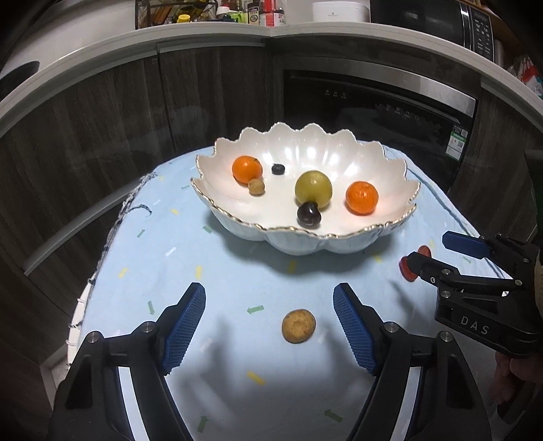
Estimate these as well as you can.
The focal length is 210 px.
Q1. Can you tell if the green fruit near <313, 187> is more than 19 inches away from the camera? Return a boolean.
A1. False

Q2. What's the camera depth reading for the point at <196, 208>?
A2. 10.9 inches.

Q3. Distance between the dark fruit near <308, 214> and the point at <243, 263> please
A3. 3.5 inches.

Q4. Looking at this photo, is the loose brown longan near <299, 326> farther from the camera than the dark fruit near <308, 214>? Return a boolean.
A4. False

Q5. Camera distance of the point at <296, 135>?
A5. 13.5 inches.

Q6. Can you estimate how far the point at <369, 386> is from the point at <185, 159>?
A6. 18.3 inches.

